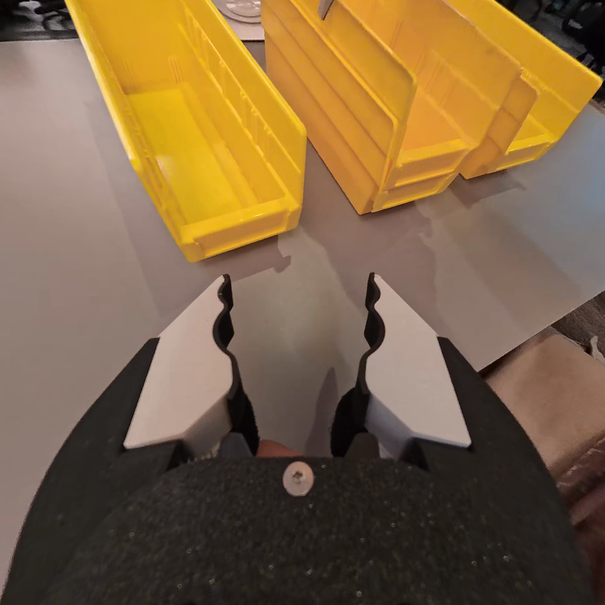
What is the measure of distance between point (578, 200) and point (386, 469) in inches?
19.34

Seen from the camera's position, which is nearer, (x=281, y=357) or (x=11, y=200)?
(x=281, y=357)

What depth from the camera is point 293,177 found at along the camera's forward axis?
190 mm

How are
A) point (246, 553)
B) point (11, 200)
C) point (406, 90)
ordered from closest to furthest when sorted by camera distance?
point (246, 553) < point (406, 90) < point (11, 200)

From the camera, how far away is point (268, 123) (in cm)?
19.3

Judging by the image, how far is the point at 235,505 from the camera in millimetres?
46

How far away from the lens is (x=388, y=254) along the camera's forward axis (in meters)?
0.26

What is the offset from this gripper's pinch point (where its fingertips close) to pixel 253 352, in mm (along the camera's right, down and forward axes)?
(-39, 55, 50)

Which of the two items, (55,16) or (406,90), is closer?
(406,90)

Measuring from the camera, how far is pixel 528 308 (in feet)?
0.85

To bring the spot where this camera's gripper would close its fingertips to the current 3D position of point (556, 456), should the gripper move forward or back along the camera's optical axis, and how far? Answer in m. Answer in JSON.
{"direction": "forward", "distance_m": 0.099}

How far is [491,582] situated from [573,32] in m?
2.52

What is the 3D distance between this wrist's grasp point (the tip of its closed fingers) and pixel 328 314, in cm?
8.0

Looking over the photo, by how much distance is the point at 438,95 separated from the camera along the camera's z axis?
0.805 feet

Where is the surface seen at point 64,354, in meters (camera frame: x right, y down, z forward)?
(-0.171, 0.038, 0.183)

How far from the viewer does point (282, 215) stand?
20.6 centimetres

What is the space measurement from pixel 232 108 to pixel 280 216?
0.12 m

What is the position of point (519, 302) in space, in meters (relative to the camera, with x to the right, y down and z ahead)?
(0.222, 0.000, 0.260)

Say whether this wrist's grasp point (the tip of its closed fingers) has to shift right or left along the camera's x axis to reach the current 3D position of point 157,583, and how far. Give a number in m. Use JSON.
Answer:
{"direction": "left", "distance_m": 0.022}

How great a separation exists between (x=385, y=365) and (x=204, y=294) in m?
0.08

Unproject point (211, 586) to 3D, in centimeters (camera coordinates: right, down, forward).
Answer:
(-1.4, 4.2, 3.8)

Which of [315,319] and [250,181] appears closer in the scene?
[315,319]

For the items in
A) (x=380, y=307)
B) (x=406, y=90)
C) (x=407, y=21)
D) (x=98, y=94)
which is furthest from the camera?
(x=98, y=94)

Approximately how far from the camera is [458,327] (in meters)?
0.24

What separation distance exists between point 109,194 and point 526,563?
13.11 inches

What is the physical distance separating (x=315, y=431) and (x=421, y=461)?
0.14 meters

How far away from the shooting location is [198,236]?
0.18m
